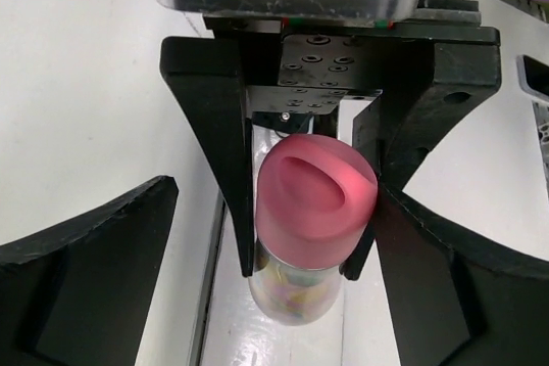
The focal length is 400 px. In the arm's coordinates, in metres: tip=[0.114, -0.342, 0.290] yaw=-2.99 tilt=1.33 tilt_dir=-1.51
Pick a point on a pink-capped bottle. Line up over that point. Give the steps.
Pink-capped bottle: at (317, 185)
Where the gripper would land: (270, 188)
Offset right in the image ≈ 0.009 m
Offset up in the image ≈ -0.004 m
Image right, in the arm's axes = (cos(yaw), sin(yaw)) = (cos(-2.99), sin(-2.99)) = (-0.989, -0.151)
Image up, in the arm's axes = (-sin(yaw), cos(yaw)) = (0.151, -0.989)
Move = offset right × image right + offset up × image up = 0.009 × (-0.989, -0.151) + (-0.004) × (0.151, -0.989) = (-0.010, 0.003) m
Goal = tip + move = (0.114, -0.342) + (-0.010, 0.003) = (0.104, -0.339) m
Distance to move = √((-0.010)² + 0.003²) = 0.010 m
Lined up already (within 0.02 m)? 0.010 < 0.02, so yes
